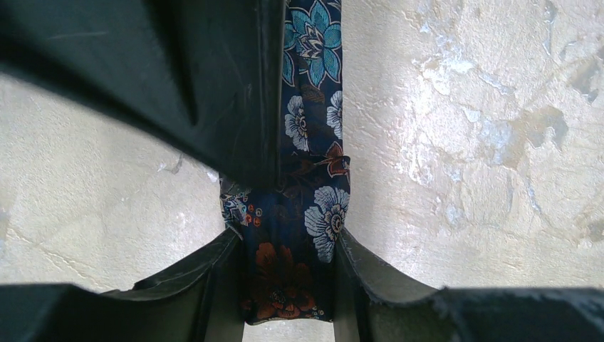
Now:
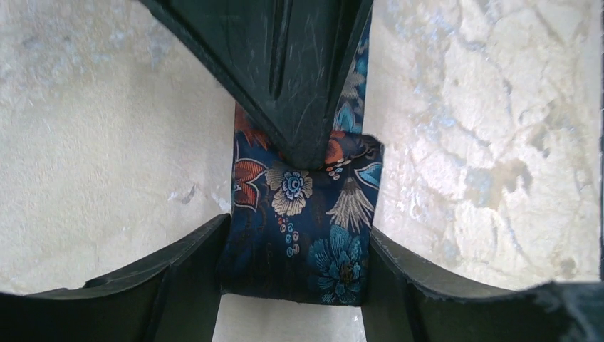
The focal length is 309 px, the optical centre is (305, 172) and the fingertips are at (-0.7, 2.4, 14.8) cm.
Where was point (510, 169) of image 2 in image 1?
[539, 119]
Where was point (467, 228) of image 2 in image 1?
[477, 189]
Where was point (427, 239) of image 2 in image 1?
[429, 202]
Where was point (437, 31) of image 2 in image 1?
out of view
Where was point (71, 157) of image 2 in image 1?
[64, 133]
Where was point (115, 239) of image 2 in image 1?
[116, 208]
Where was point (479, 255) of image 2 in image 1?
[488, 217]
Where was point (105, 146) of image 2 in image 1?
[92, 121]
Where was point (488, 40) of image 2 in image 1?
out of view
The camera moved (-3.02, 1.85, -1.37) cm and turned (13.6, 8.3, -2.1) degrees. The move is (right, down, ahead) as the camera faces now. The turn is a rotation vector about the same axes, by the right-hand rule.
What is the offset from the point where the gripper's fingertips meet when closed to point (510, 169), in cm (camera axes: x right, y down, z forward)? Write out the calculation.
Same point in image 1: (539, 119)
Lens distortion: small
Corrected for the turn = (539, 119) rotated by (-13.6, -8.3, 2.1) degrees = (474, 201)
Shift in x = 474 − 510 = -36 px
Pixels from centre = 474 − 305 = 169 px
Depth = (focal length × move right − pixels from centre × move ahead) / shift = (309 × (-3.02) − 169 × (-1.37)) / (-36) = (-933.18 − (-231.53)) / (-36) = -701.65 / (-36) = 19.5 cm
Right of the camera ≈ 13.1 cm
Down from the camera ≈ -0.2 cm
Offset = (right, down, depth) − fingertips = (13.1, -0.2, 19.5) − (-0.7, 2.4, 14.8) = (13.8, -2.6, 4.7) cm
Between the fingers? no
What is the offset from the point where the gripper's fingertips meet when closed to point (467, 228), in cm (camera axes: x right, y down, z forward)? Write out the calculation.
Same point in image 1: (477, 189)
Lens distortion: small
Corrected for the turn = (477, 189) rotated by (-13.6, -8.3, 2.1) degrees = (426, 267)
Shift in x = 426 − 467 = -41 px
Pixels from centre = 426 − 305 = 121 px
Depth = (focal length × move right − pixels from centre × move ahead) / shift = (309 × (-3.02) − 121 × (-1.37)) / (-41) = (-933.18 − (-165.77)) / (-41) = -767.41 / (-41) = 18.7 cm
Right of the camera = (x − centre x) × depth / focal length = (467 − 305) × 18.7 / 309 = 9.8 cm
Down from the camera = (y − centre y) × depth / focal length = (228 − 172) × 18.7 / 309 = 3.4 cm
Offset = (right, down, depth) − fingertips = (9.8, 3.4, 18.7) − (-0.7, 2.4, 14.8) = (10.5, 1.0, 3.9) cm
Between the fingers? no
